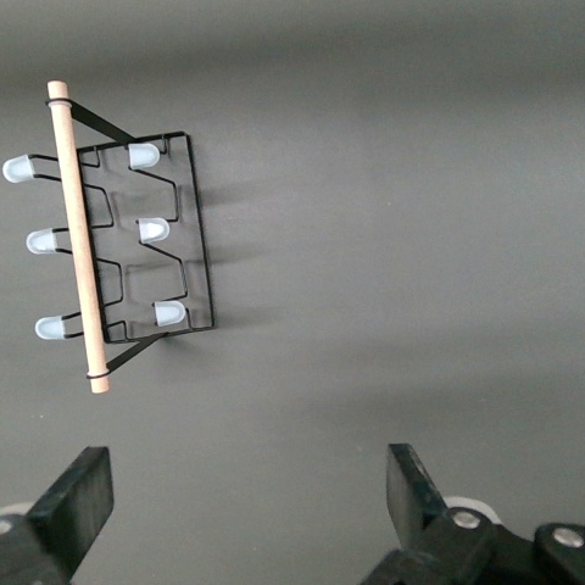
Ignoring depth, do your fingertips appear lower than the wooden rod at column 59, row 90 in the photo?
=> yes
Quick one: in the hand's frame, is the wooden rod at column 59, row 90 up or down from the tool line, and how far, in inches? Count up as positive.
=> 8.1
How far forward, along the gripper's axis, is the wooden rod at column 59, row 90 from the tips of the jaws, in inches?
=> 8.6
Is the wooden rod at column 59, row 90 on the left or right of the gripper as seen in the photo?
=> left
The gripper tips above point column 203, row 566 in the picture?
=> yes
